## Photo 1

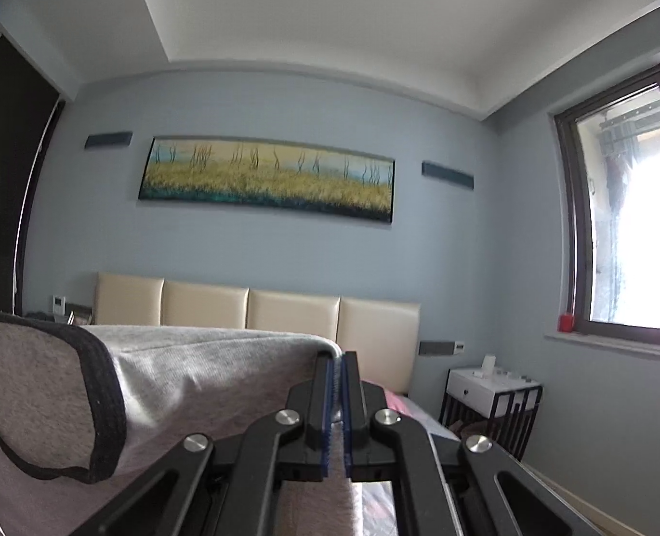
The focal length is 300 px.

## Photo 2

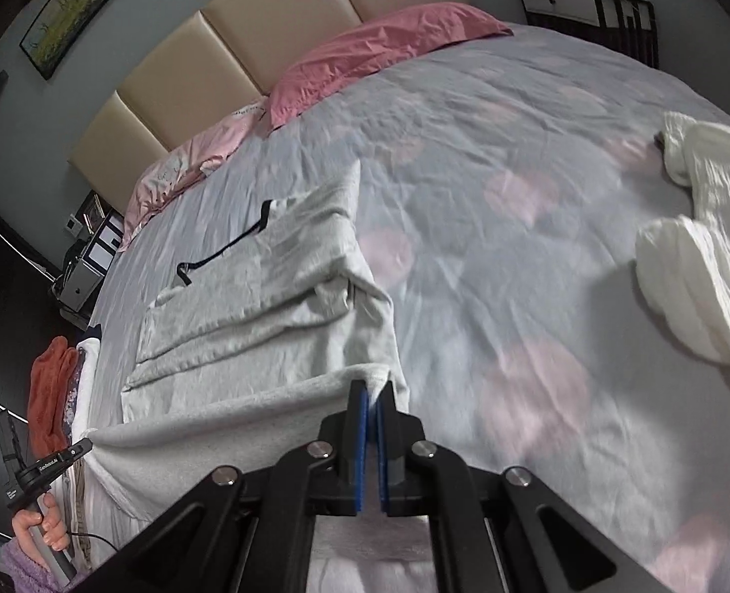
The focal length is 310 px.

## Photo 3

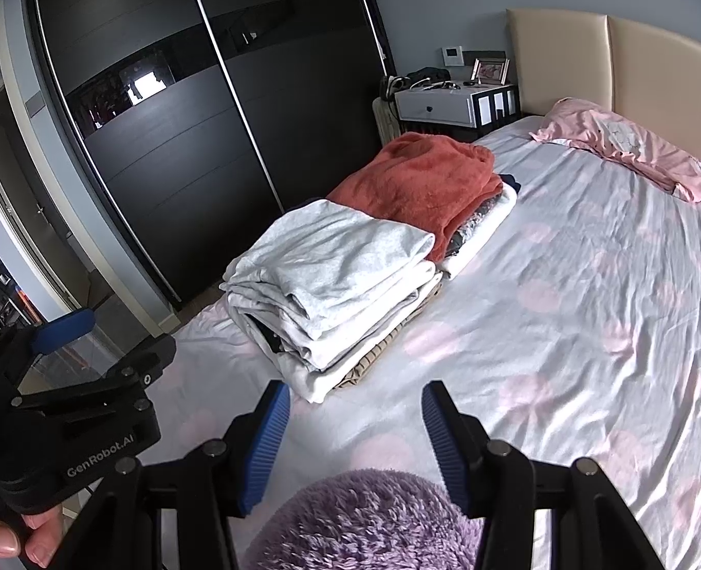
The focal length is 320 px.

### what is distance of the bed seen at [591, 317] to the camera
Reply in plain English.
The distance from the camera to the bed seen at [591, 317] is 0.36 meters.

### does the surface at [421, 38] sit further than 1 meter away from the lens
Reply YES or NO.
YES

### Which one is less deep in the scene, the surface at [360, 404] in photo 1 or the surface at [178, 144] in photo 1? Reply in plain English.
Depth-wise, of the surface at [360, 404] in photo 1 and the surface at [178, 144] in photo 1, the nearer is the surface at [360, 404] in photo 1.

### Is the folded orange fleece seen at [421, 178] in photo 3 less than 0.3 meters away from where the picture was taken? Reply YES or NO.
NO

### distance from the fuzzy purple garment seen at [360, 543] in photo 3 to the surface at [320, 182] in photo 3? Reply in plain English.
The estimated distance from the surface at [320, 182] in photo 3 to the fuzzy purple garment seen at [360, 543] in photo 3 is 1.73 meters.

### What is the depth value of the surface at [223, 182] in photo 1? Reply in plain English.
From the lens, the surface at [223, 182] in photo 1 is about 1.52 meters away.

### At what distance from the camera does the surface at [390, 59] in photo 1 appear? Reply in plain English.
The surface at [390, 59] in photo 1 lies at roughly 1.67 meters from the camera.

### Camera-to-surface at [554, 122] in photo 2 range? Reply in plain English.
The distance between the lens and the surface at [554, 122] in photo 2 is 0.27 meters.

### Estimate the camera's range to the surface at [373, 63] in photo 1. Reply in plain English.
Looking through the camera, the surface at [373, 63] in photo 1 is about 1.64 meters away.

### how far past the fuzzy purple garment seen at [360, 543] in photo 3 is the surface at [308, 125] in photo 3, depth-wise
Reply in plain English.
Relative to the fuzzy purple garment seen at [360, 543] in photo 3, the surface at [308, 125] in photo 3 is further back by 1.37 meters.

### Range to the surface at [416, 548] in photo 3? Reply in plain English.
The surface at [416, 548] in photo 3 sits 0.12 meters from the camera.

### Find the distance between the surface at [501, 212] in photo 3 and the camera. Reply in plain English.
The estimated depth of the surface at [501, 212] in photo 3 from the camera is 0.56 meters.

